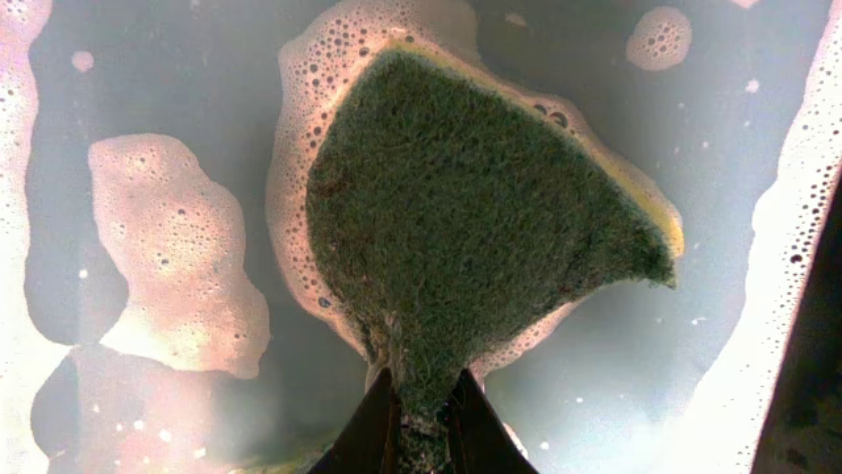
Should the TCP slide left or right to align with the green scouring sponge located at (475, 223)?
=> right
